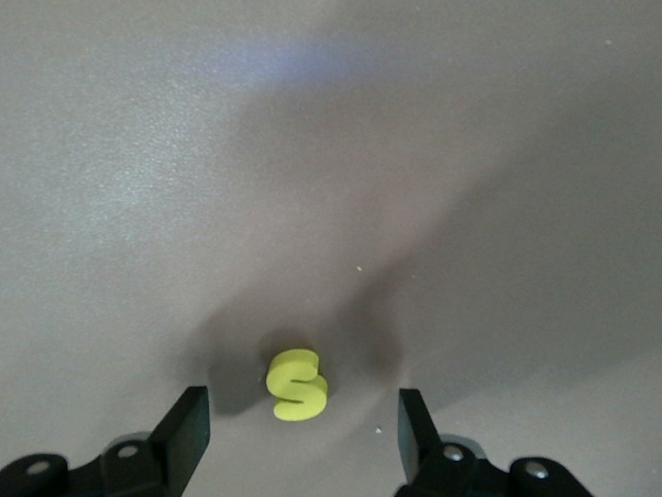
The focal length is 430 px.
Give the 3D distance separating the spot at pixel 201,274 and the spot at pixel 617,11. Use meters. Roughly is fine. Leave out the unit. 0.15
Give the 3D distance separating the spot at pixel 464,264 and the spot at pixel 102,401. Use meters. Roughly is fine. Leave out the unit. 0.14
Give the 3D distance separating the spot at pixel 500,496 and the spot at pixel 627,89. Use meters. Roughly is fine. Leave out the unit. 0.12
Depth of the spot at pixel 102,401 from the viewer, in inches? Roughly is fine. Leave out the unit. 6
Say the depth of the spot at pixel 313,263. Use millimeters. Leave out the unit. 144
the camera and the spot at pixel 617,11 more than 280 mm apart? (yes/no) No
